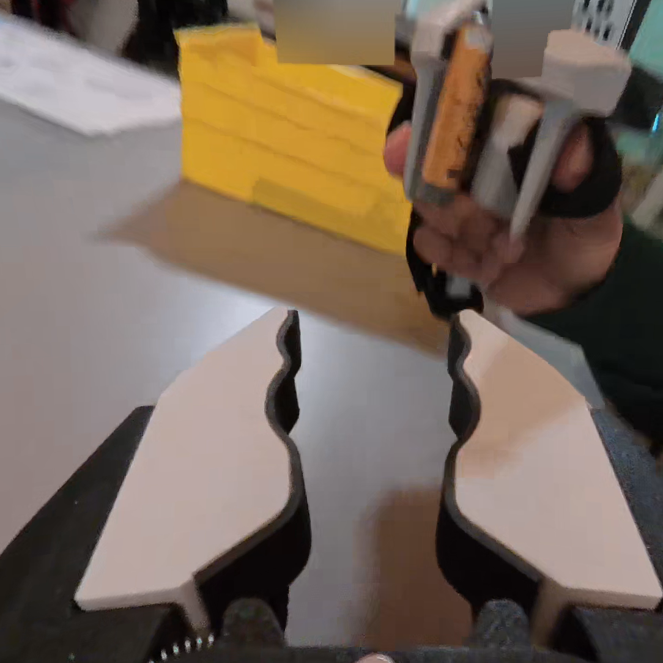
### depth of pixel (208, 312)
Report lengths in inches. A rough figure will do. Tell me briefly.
Close to 12 inches.

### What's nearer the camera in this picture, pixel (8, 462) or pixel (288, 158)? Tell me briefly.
Should be pixel (8, 462).

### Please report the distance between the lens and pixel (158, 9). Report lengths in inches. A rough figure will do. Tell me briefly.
Looks like 137 inches.

